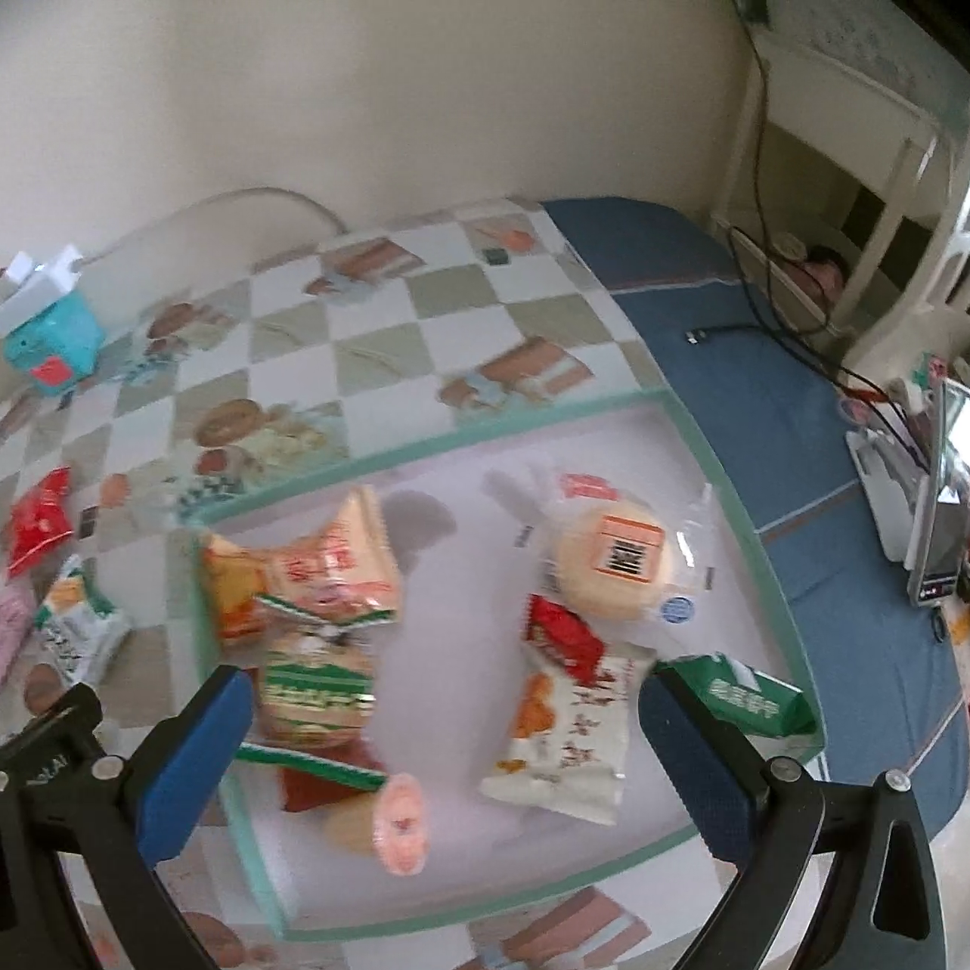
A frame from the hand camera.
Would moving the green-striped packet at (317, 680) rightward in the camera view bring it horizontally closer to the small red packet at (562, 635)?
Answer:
Yes.
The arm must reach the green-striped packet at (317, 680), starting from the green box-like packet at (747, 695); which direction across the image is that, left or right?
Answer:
Left.
